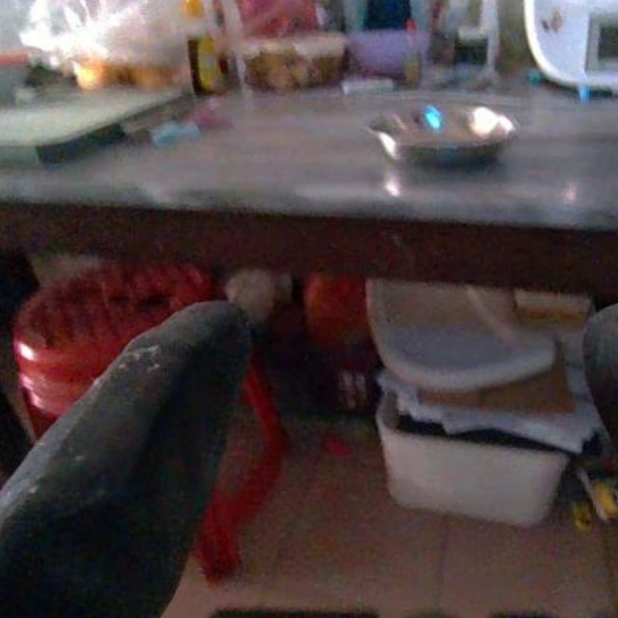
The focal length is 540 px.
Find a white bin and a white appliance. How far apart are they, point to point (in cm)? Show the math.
White bin: at (438, 473), depth ≈ 90.1 cm
White appliance: at (596, 37), depth ≈ 68.8 cm
Offset in the image plane ≈ 65.5 cm
Depth offset = 90.1 − 68.8 = 21.3 cm
Straight-line distance = √(offset in the image plane² + depth offset²) = √(65.5² + 21.3²) = 68.9 cm
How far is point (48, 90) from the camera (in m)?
0.716
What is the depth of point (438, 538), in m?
0.933
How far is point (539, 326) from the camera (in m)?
0.949
